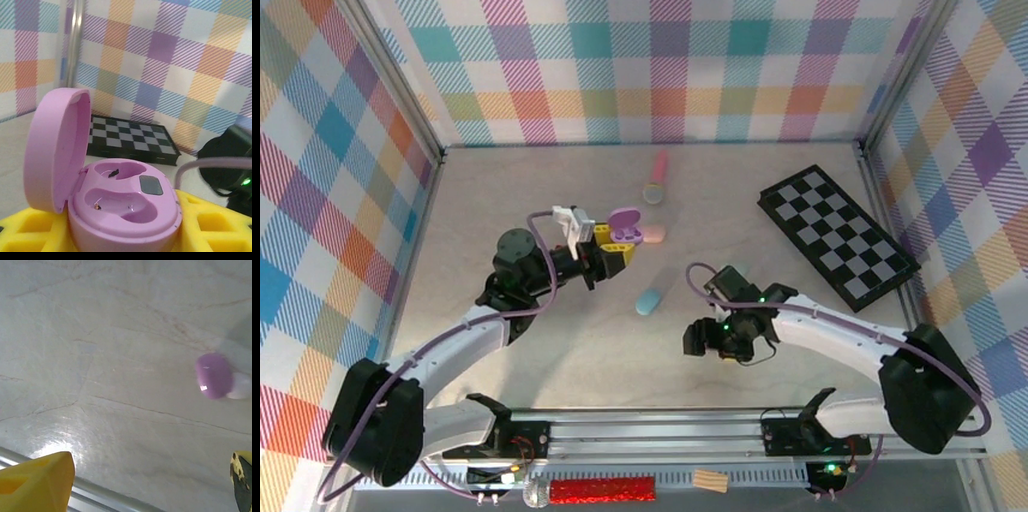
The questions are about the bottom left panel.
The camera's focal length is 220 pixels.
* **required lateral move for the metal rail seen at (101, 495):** left
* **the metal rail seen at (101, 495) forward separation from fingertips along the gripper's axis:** 0.06 meters
